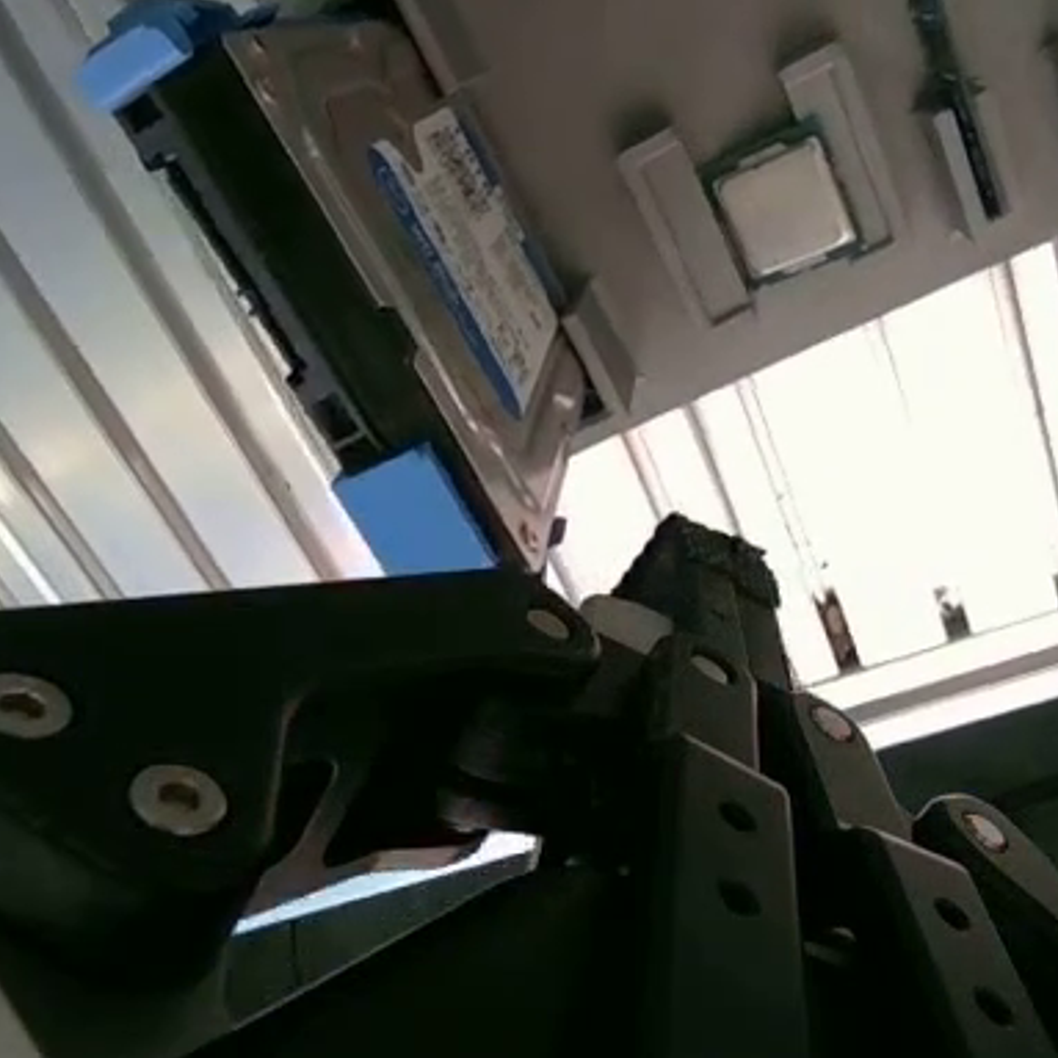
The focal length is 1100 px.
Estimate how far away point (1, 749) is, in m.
0.072
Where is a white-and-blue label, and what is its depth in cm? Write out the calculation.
Pixel: (448, 200)
Endpoints: (412, 136), (541, 368)
Size in pixels = sqrt((541 - 412)**2 + (368 - 136)**2) = 265 px
Real size ~ 5.7 cm
Depth = focal length * real size / size in pixels = 1100 * 5.7 / 265 = 23.7 cm
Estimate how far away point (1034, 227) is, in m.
0.309
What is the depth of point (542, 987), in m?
0.079
